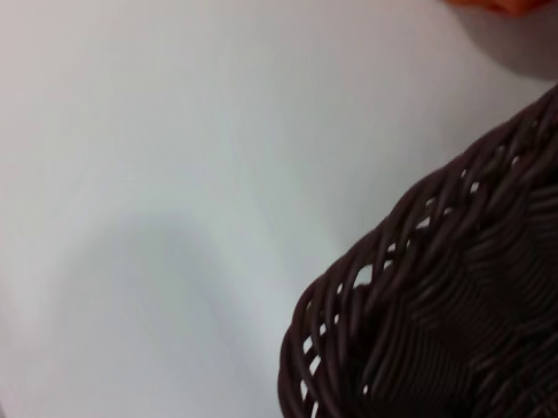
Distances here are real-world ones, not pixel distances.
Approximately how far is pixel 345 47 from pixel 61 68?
0.424 ft

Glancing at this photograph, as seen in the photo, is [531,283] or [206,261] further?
[206,261]

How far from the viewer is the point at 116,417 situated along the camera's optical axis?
10.93 inches

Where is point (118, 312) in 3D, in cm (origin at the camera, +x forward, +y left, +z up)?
(28.7, 6.6, -4.3)

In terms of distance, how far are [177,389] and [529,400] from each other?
13.1 cm

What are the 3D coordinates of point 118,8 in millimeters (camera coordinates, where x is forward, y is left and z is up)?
(316, 72, 90)

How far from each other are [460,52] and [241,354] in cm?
14.7

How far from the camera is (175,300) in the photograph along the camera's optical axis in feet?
0.925

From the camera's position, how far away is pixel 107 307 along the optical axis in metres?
0.288

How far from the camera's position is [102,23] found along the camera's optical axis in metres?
0.316

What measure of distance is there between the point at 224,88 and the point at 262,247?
7.1 centimetres

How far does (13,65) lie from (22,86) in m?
0.012

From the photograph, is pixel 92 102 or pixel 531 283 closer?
pixel 531 283

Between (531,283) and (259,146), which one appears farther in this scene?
(259,146)

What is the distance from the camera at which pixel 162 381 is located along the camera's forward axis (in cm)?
27.6

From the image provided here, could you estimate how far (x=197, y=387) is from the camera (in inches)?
10.73

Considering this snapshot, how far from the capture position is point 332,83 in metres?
0.286

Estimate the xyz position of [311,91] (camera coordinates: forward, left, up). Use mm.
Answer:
(287, -13, 49)

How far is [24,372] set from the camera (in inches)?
11.45

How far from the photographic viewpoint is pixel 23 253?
0.302 m
